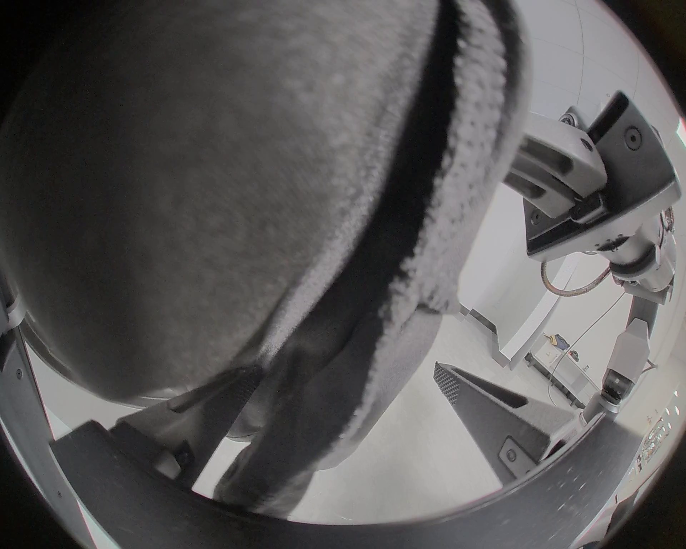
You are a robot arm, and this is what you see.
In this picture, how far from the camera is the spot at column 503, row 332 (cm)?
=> 141.3
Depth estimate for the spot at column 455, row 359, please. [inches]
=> 41.5
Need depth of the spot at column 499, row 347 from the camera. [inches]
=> 50.0
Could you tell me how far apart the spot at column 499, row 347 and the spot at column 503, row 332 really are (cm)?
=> 24.6
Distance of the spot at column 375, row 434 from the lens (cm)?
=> 46.7
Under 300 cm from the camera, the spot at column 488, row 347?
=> Yes
